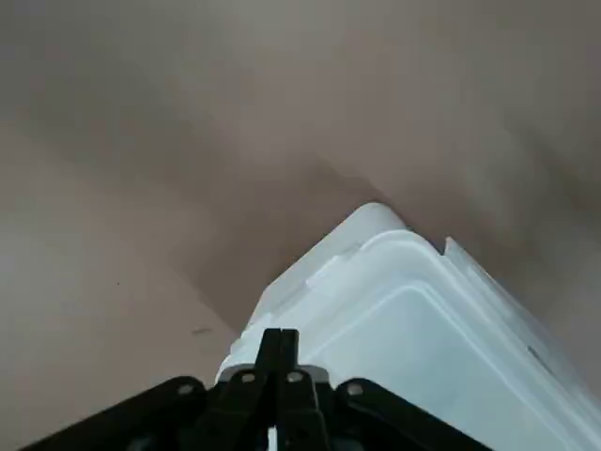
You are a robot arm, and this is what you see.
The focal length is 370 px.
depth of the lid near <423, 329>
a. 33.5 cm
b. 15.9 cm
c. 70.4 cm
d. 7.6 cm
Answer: b
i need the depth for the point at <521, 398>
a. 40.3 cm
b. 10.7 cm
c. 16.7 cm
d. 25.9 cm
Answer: c
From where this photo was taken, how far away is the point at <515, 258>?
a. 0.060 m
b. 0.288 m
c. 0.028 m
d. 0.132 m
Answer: b
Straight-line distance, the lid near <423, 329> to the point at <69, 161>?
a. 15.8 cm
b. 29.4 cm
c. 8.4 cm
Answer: b
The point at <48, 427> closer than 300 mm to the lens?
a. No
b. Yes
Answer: a
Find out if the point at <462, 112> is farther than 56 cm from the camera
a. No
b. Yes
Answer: a
